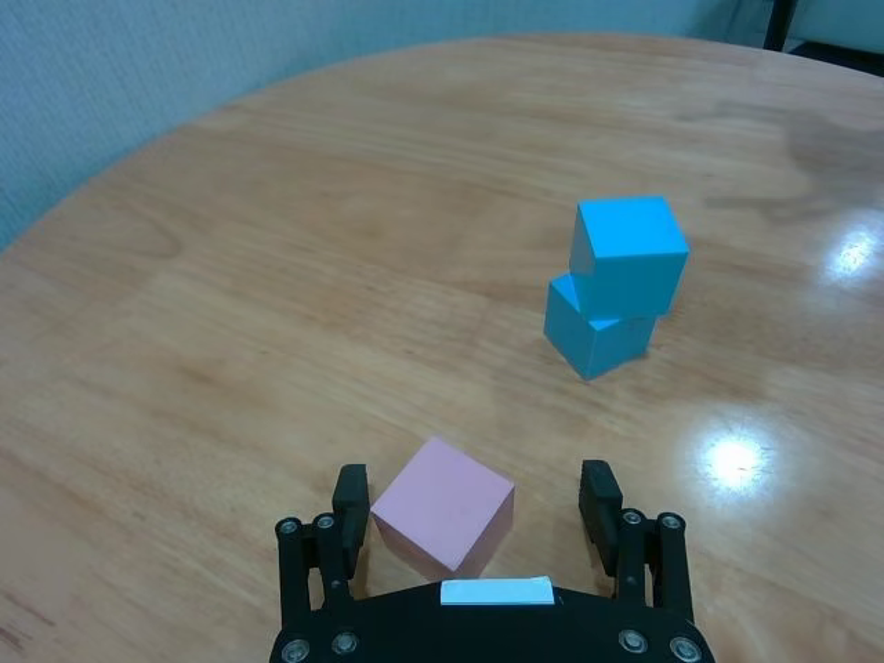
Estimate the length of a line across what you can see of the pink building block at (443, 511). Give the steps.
True size ~ 3.9 cm
Edges: (408, 564), (477, 461)
Apparent size = sqrt((477 - 408)**2 + (564 - 461)**2) = 124 px
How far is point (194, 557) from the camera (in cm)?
18.0
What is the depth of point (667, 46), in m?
0.40
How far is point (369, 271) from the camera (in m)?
0.27
